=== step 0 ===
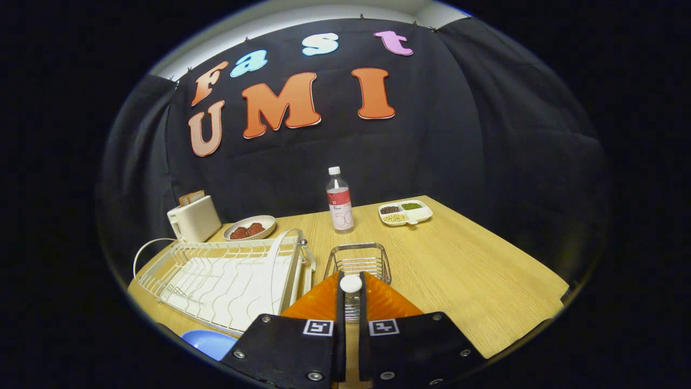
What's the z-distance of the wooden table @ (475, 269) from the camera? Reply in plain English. Depth: 23.2 centimeters.
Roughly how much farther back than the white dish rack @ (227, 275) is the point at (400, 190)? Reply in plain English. by 44.5 centimeters
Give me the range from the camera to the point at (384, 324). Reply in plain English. Somewhere near 6.5 centimeters.
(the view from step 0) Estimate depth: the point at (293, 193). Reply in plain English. Roughly 67.7 centimeters from the viewpoint.
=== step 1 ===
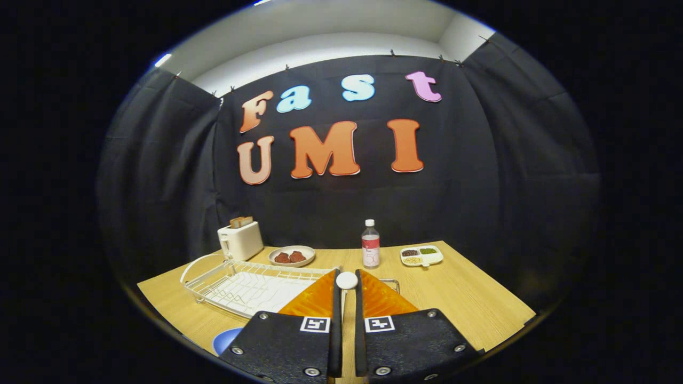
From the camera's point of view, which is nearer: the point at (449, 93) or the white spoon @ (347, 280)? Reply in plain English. That's the white spoon @ (347, 280).
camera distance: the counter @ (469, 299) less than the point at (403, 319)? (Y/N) N
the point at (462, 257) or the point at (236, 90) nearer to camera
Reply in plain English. The point at (462, 257) is nearer the lens.
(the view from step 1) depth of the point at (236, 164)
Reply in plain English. Close to 86.0 centimeters.
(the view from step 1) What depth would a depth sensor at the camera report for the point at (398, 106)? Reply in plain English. Maybe 71.3 centimeters.
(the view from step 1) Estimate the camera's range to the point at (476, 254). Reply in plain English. It's 72.2 centimeters away.
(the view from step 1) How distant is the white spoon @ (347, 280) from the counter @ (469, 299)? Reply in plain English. 38.8 centimeters
